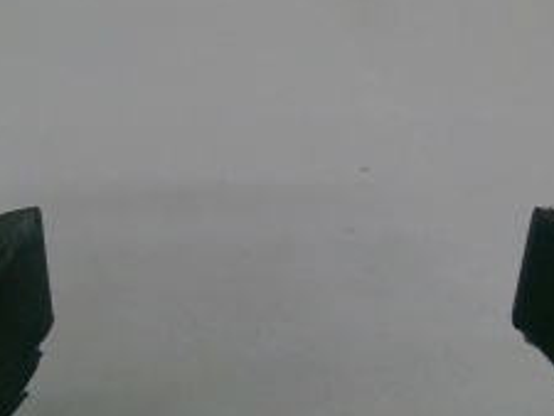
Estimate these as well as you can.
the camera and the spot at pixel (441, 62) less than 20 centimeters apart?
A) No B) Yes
A
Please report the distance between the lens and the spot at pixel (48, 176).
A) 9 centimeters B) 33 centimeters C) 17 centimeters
C
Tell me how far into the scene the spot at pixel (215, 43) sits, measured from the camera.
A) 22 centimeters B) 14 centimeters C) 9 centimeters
A
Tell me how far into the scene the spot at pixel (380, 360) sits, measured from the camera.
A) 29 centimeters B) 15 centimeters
B
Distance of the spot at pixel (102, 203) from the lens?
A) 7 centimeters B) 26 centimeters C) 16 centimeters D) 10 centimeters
C
